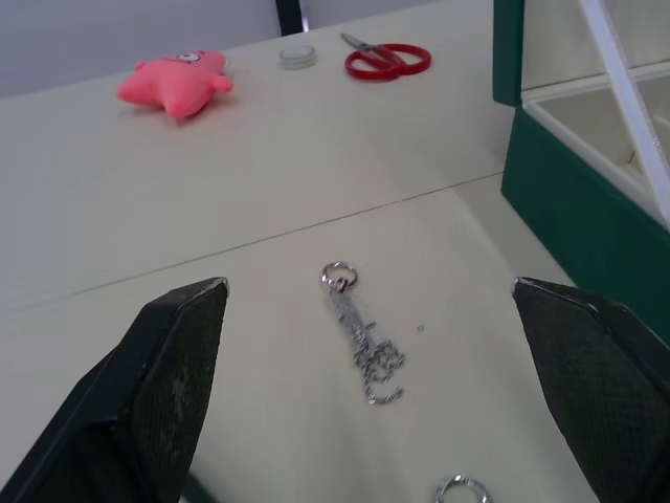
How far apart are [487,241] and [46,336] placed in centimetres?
25.0

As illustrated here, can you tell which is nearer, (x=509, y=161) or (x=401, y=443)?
(x=401, y=443)

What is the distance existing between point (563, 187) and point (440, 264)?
0.231 ft

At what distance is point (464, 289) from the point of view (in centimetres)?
20.9

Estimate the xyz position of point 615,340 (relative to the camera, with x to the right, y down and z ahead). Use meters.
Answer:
(0.045, 0.014, 0.066)

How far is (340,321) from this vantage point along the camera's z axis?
20.5 cm

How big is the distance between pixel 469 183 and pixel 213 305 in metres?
0.219

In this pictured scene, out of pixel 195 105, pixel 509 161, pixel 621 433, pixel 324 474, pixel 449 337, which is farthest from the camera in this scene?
pixel 195 105

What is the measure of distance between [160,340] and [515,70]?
21.4 centimetres

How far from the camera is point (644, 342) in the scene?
6.4 cm

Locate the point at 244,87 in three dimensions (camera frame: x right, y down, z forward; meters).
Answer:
(-0.097, -0.177, 0.444)

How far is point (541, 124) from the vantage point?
0.679 feet

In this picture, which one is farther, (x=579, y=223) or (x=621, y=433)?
(x=579, y=223)

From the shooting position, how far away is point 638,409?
6.1 centimetres

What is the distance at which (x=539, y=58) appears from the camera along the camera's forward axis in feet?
0.687

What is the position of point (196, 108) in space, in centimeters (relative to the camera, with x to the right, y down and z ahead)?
(-12.9, -13.3, 38.3)

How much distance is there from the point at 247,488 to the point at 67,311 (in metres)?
0.157

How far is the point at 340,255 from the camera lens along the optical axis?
0.238 m

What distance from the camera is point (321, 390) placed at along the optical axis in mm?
180

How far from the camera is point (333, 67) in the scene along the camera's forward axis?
1.467ft

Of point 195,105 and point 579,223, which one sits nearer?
point 579,223

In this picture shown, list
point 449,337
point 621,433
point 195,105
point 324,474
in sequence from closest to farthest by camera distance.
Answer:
point 621,433 → point 324,474 → point 449,337 → point 195,105

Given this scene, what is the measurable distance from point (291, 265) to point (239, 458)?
0.106 meters
